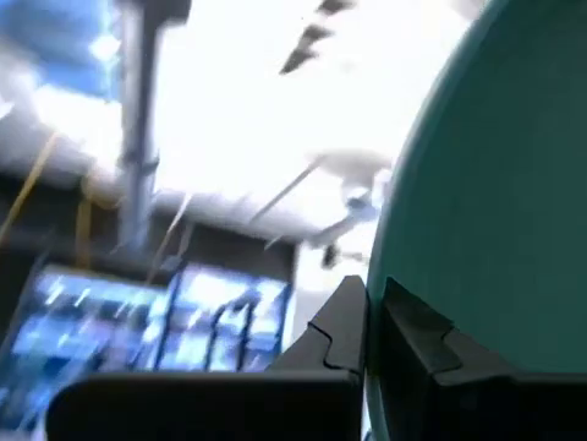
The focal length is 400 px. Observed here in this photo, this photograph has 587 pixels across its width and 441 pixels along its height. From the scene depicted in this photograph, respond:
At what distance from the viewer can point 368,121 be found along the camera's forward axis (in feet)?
7.56

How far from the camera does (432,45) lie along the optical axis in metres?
1.64

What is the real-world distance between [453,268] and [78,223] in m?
3.86

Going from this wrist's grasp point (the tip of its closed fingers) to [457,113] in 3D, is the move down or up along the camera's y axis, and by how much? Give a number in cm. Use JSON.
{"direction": "up", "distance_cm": 5.4}

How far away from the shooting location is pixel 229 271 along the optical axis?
4083 mm

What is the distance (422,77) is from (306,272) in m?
2.92

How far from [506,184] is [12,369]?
396.5 centimetres

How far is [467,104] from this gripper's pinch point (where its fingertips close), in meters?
0.07

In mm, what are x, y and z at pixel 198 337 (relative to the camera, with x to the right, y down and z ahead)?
(-882, 1099, 3794)

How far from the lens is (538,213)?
14.0cm

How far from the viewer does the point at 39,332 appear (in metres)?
3.34

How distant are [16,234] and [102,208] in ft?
2.09

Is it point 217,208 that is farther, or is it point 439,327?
point 217,208

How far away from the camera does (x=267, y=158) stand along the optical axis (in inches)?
109.17

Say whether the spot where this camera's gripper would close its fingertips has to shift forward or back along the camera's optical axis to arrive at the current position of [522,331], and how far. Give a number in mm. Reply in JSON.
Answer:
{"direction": "forward", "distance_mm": 35}

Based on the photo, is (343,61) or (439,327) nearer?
(439,327)

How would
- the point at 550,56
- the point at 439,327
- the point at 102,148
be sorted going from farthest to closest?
1. the point at 102,148
2. the point at 550,56
3. the point at 439,327

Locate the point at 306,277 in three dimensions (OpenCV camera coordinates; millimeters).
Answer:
(152, 631, 4403)

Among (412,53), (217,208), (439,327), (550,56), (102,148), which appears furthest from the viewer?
(217,208)

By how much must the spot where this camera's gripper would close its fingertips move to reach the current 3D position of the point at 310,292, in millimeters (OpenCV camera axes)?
(171, 769, 4259)

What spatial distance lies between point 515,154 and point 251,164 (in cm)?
279.4

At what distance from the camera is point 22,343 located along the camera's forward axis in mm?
3273

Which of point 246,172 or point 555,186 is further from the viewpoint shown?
point 246,172

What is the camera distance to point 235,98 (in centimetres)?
209.2

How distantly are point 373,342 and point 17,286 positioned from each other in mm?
3930

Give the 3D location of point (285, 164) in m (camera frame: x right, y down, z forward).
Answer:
(-0.050, -0.401, 2.879)

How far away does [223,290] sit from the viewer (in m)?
4.01
